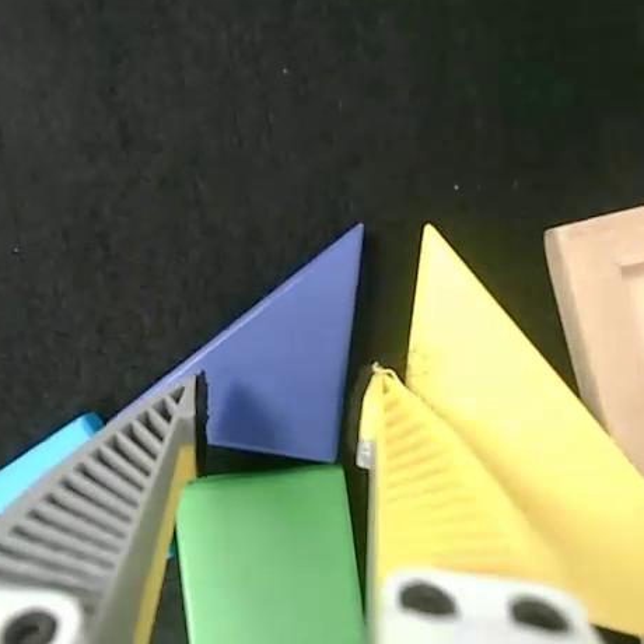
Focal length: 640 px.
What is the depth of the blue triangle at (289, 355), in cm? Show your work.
Real size ≈ 2.8 cm
Edges: (252, 308), (341, 420)
Apparent size = √((341 - 252)² + (420 - 308)²) = 143 px
Depth = focal length · real size / apparent size = 640 · 2.8 / 143 = 12.5 cm
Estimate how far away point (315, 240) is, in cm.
13.0
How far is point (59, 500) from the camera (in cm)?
9.1
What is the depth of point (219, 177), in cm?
13.2
